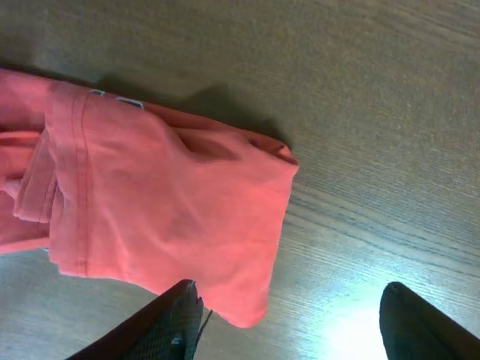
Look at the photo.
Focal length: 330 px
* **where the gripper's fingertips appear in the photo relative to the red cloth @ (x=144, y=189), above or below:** Below.
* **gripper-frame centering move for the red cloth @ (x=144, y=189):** Left 110 mm / down 37 mm.
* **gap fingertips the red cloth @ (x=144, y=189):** 187 mm.
